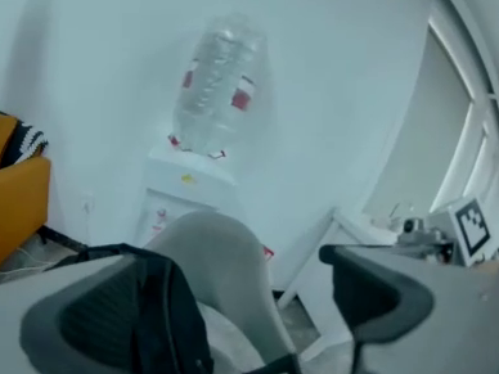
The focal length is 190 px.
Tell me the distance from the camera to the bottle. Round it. 58 cm
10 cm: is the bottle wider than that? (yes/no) yes
